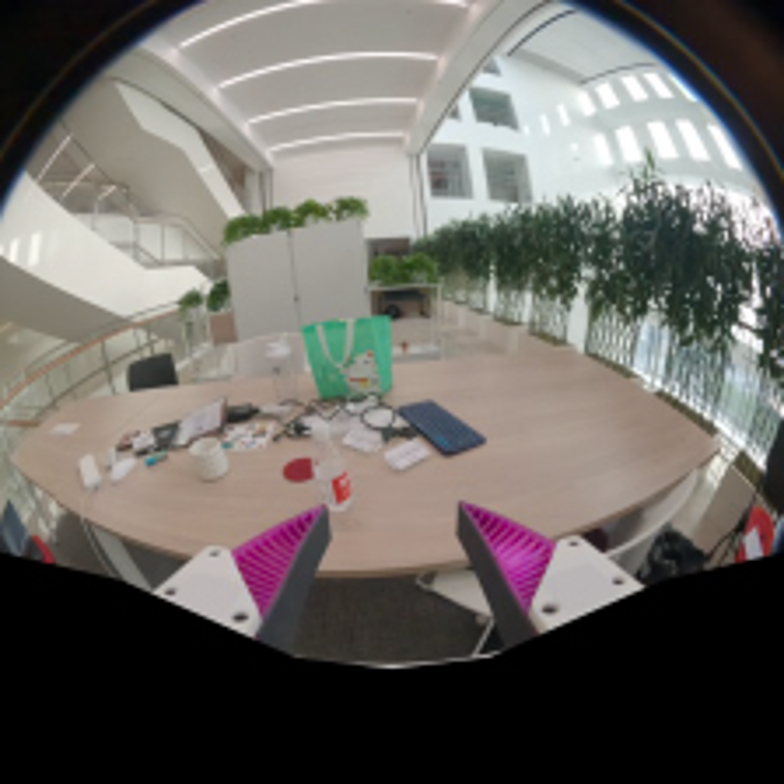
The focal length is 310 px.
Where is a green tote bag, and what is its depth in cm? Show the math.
Position in the image: (348, 358)
Opposite edges: (345, 318), (355, 391)
Span in pixels = sqrt((355 - 345)^2 + (391 - 318)^2) = 74 px
Real span ≈ 23.1 cm
Distance = focal length * real span / span in pixels = 310 * 23.1 / 74 = 96.8 cm
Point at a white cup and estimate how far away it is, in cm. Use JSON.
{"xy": [211, 460], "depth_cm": 59.6}
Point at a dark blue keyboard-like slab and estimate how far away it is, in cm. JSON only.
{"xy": [442, 428], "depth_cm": 76.6}
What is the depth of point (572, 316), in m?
2.625
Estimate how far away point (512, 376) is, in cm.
110.6
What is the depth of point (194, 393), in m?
1.161
